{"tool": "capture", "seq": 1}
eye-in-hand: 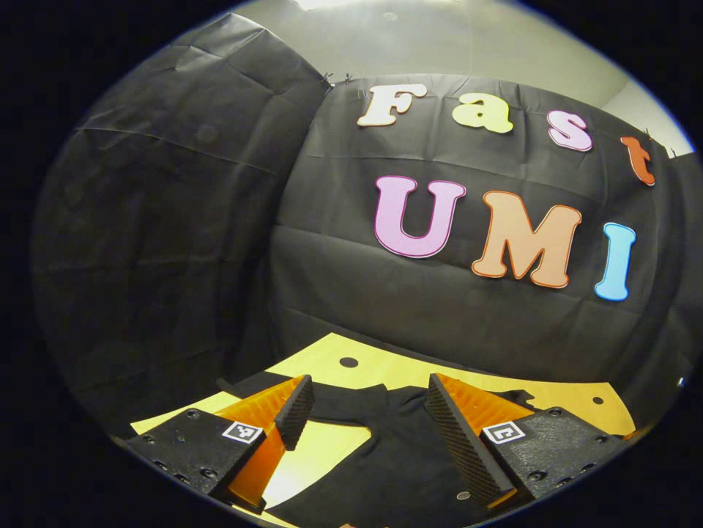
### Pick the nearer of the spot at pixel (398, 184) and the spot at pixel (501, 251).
The spot at pixel (501, 251)

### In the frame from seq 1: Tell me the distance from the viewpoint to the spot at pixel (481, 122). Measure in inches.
23.1 in

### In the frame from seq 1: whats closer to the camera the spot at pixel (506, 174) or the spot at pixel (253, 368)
The spot at pixel (506, 174)

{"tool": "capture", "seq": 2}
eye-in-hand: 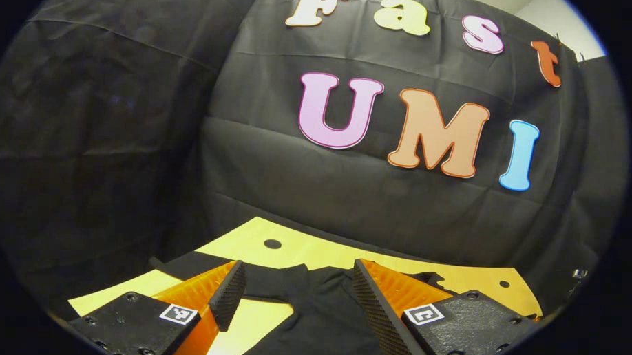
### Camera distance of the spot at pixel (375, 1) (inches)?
23.8 in

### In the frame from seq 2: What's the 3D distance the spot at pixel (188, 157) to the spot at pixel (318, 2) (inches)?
39.6 in

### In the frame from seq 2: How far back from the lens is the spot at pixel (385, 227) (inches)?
29.8 in

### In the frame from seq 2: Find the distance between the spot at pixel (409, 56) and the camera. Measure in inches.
24.6 in

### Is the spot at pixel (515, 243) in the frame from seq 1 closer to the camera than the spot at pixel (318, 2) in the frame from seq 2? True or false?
True

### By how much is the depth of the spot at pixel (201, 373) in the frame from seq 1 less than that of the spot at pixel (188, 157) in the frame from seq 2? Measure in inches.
8.7 in

